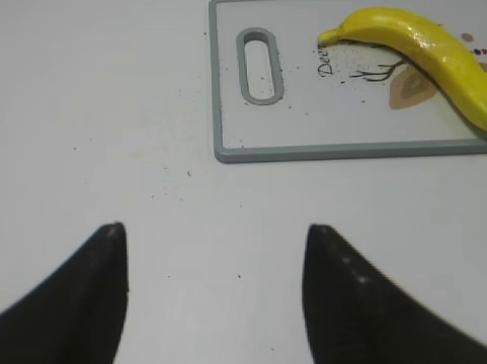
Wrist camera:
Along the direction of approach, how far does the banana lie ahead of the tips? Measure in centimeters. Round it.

Around 34 cm to go.

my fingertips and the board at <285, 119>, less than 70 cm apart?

yes

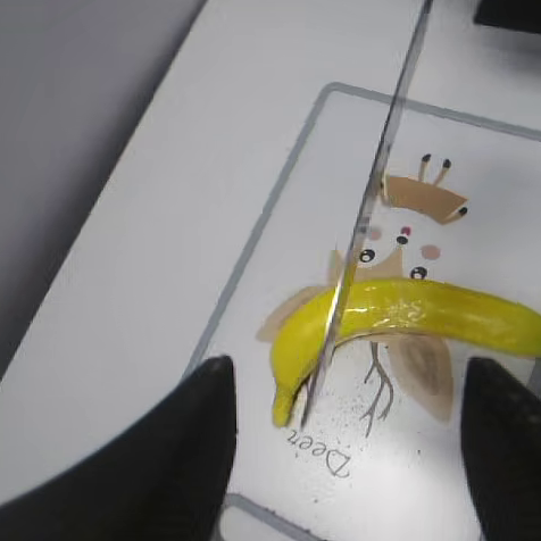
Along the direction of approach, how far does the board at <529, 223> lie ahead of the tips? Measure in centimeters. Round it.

Around 25 cm to go.

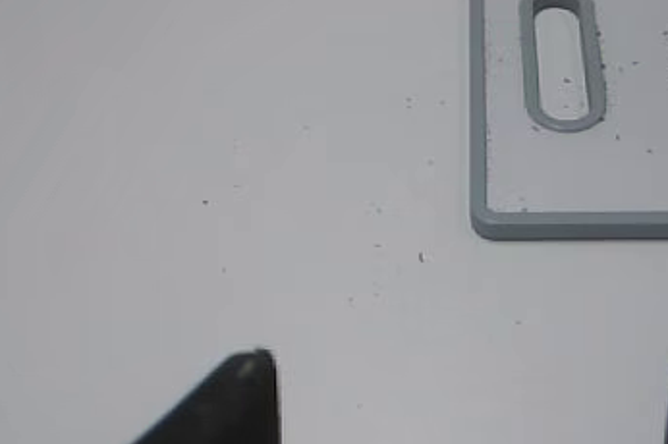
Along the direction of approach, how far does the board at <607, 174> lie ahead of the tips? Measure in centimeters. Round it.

Around 31 cm to go.

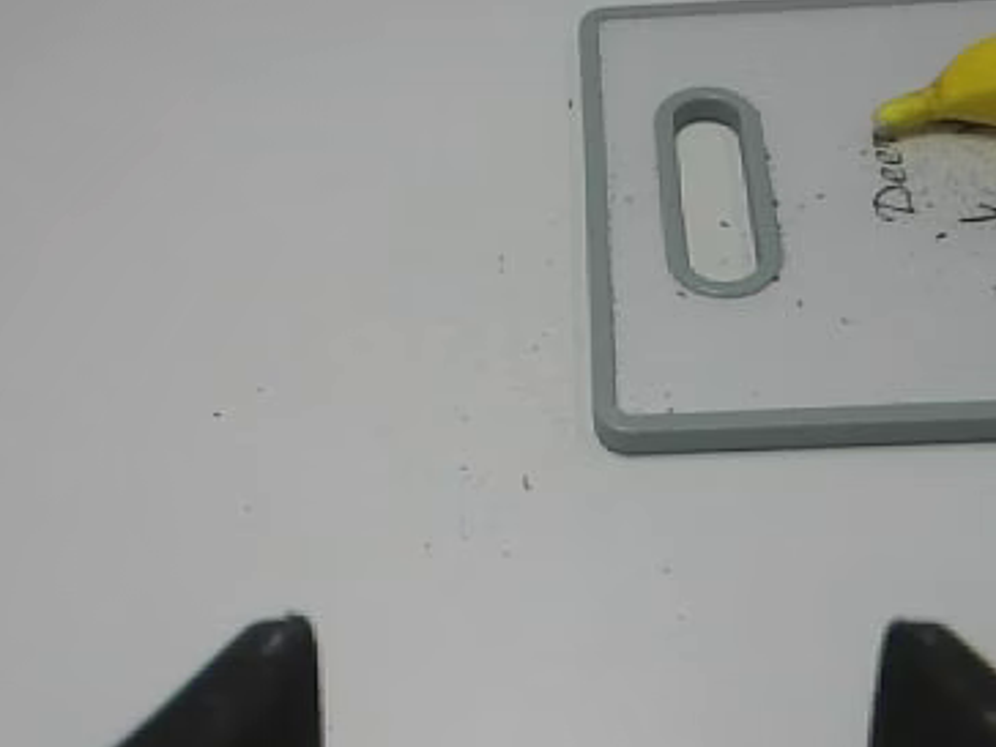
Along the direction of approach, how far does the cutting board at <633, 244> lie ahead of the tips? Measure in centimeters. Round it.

Around 35 cm to go.

